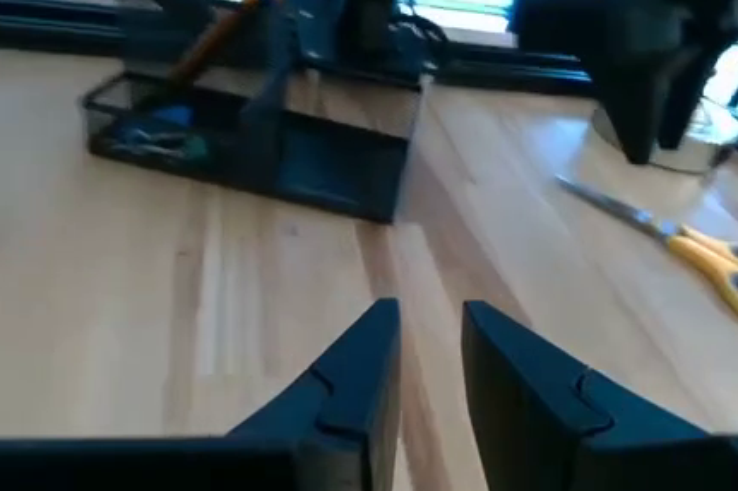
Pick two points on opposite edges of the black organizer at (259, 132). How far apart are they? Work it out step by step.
Physical size ≈ 11.5 cm
Edge pixels: (231, 185), (273, 6)
Size in pixels = √((273 - 231)² + (185 - 6)²) = 184 px
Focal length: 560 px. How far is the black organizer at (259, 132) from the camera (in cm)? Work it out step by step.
Depth = focal length × physical size / size in pixels = 560 × 11.5 / 184 = 35.0 cm
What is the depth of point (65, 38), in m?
0.45
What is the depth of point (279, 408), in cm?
6.4
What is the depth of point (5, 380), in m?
0.23
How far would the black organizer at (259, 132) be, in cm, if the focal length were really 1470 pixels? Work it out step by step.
Depth = focal length × physical size / size in pixels = 1470 × 11.5 / 184 = 91.9 cm
